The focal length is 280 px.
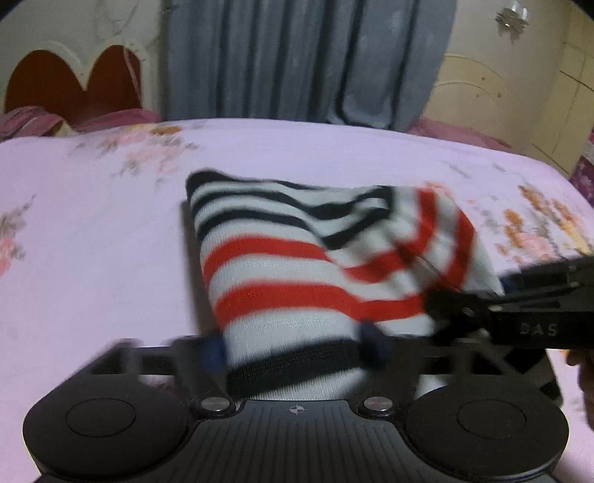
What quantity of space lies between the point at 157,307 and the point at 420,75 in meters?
1.769

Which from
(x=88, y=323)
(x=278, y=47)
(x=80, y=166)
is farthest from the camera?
(x=278, y=47)

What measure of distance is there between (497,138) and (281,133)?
254.6 centimetres

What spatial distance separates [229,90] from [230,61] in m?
0.161

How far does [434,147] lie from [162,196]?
21.75 inches

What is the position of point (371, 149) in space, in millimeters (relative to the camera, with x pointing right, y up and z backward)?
(134, 201, -450)

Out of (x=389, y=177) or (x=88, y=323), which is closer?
(x=88, y=323)

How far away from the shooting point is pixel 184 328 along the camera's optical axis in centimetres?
20.0

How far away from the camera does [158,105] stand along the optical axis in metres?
1.200

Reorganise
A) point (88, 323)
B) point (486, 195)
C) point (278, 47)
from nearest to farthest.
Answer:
point (88, 323) → point (486, 195) → point (278, 47)

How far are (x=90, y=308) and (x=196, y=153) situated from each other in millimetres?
267

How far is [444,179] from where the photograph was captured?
42.9 cm

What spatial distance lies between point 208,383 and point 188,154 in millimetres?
372

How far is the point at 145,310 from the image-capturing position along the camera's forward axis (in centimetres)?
20.4

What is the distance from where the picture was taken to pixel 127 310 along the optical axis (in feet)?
0.656

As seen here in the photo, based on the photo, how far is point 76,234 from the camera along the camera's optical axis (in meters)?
0.237

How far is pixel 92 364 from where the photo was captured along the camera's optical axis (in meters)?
0.073

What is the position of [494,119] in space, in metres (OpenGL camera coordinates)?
(1.744, 1.253, -1.730)

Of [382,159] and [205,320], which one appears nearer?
[205,320]

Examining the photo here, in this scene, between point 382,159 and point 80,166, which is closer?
point 80,166

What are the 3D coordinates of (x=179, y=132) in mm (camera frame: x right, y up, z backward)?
(-198, 222, -407)

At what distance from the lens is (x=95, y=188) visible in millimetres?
288

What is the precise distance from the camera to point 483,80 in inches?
57.76
